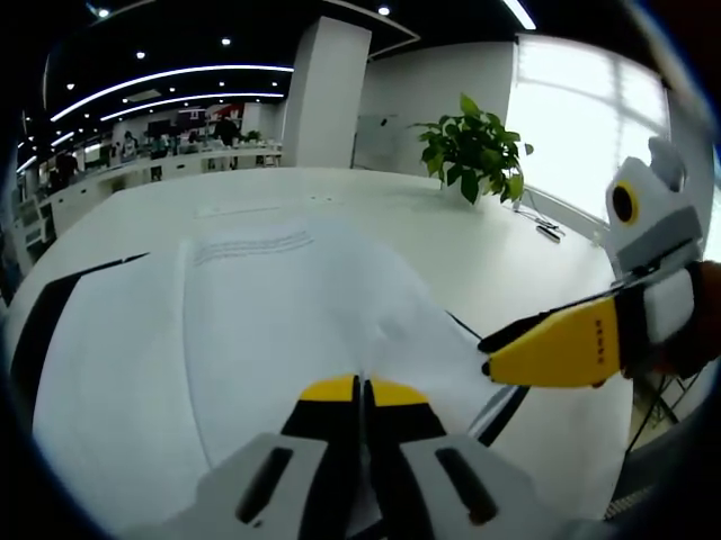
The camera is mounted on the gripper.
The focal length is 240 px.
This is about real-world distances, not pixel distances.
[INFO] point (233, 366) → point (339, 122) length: 3.006 m
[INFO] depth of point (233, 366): 0.111 m
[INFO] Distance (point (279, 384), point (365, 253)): 0.170 m
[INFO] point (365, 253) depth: 0.252 m
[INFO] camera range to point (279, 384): 0.108 m
